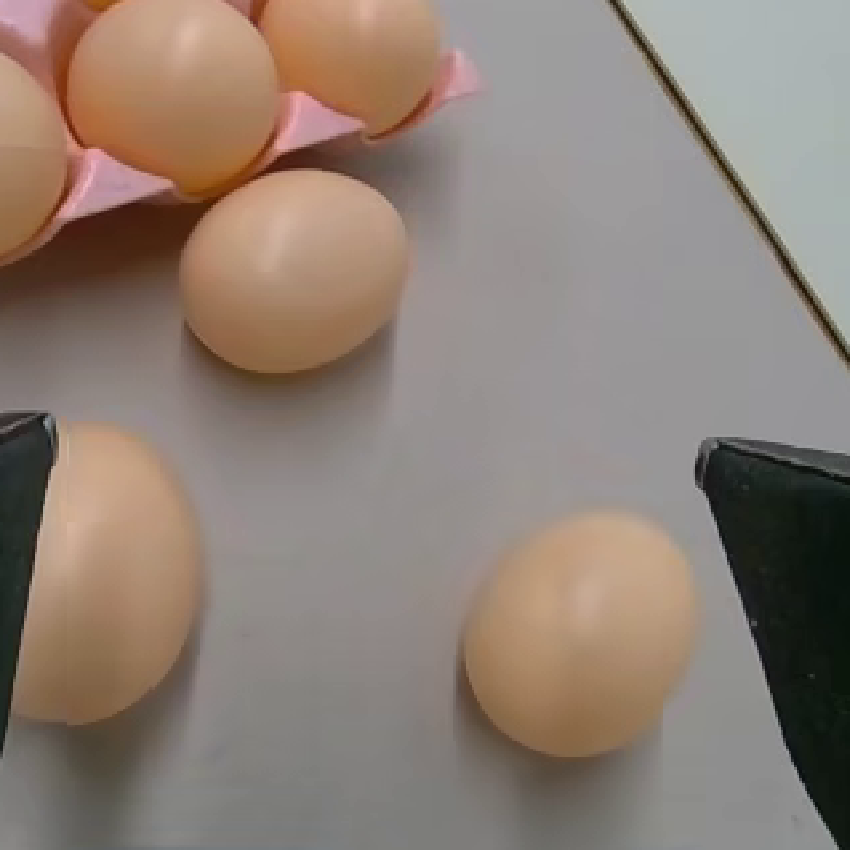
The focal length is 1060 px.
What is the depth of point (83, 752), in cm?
17.0
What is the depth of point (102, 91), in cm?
19.2
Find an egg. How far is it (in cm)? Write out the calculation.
Position in the image: (579, 635)
Edges: (525, 745), (640, 517)
Size in pixels = √((640 - 525)² + (745 - 517)²) = 255 px
Actual size ≈ 4.5 cm
Distance = focal length × actual size / size in pixels = 1060 × 4.5 / 255 = 18.7 cm
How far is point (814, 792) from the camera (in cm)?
8.4
